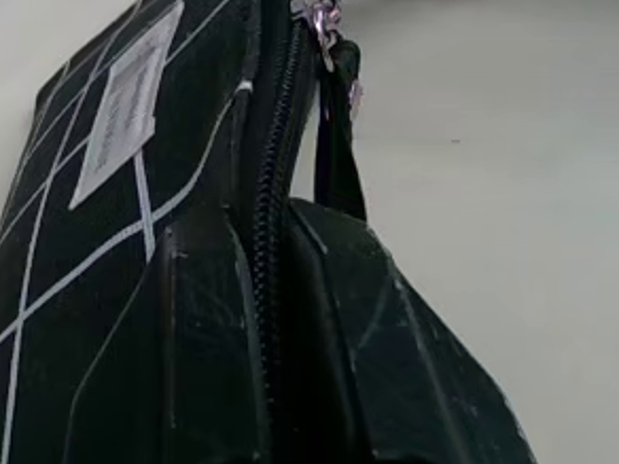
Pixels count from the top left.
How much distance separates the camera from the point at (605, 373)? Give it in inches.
roughly 7.1 in
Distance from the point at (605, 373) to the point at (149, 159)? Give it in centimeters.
roughly 10.4 cm
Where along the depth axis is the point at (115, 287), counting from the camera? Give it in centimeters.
roughly 12.7 cm
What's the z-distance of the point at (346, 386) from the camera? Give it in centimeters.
roughly 6.6 cm
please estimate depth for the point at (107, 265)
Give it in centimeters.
roughly 13.4 cm
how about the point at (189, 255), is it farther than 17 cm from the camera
no
